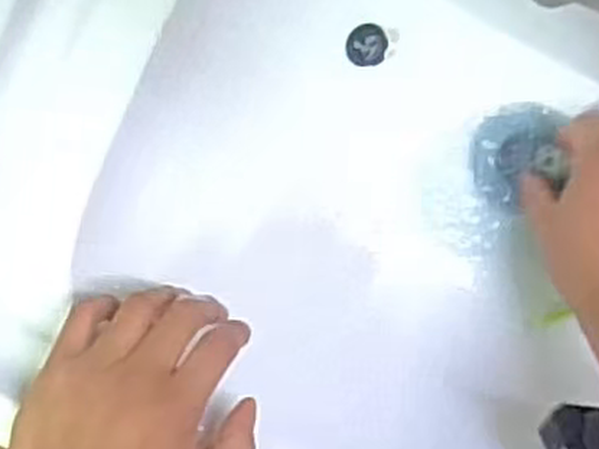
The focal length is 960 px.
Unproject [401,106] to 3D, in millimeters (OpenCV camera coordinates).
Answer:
(65, -76, 622)

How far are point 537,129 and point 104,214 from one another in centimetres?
29.3

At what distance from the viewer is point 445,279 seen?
2.102 feet

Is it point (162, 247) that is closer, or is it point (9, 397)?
point (9, 397)

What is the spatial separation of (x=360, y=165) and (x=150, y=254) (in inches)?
6.05

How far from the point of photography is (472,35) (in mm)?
616

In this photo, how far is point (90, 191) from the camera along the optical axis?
0.501 m

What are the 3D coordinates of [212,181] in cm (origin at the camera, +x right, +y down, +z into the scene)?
(-5.2, -2.6, 57.3)

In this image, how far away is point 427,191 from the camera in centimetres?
63.7

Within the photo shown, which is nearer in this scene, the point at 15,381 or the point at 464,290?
the point at 15,381

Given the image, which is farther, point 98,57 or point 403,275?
point 403,275

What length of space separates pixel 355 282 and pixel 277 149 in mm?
102

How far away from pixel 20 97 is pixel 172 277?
0.145m

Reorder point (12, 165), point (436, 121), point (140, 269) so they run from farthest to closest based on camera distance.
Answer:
point (436, 121), point (140, 269), point (12, 165)

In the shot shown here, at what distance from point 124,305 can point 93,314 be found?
0.71 inches

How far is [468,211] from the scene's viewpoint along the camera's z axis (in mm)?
644

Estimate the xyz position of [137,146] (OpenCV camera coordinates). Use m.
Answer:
(-0.089, -0.043, 0.522)

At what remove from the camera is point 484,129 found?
639 millimetres

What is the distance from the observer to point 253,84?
22.57 inches

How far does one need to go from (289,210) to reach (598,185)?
0.182 meters

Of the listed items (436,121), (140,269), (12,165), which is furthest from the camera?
(436,121)

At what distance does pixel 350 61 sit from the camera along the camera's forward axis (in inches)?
23.58

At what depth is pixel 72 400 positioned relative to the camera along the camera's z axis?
462mm
